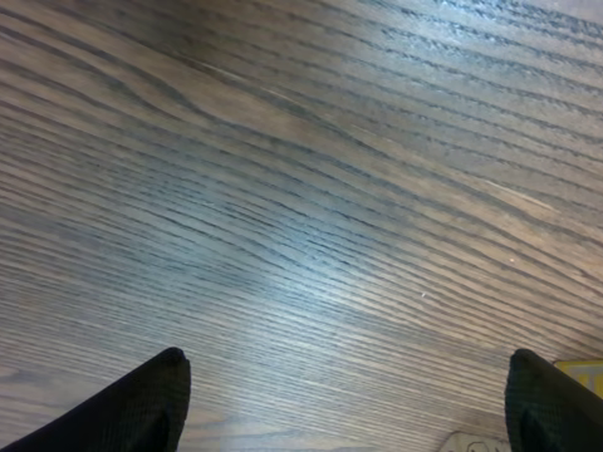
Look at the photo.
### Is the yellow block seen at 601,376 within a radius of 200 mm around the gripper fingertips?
Yep.

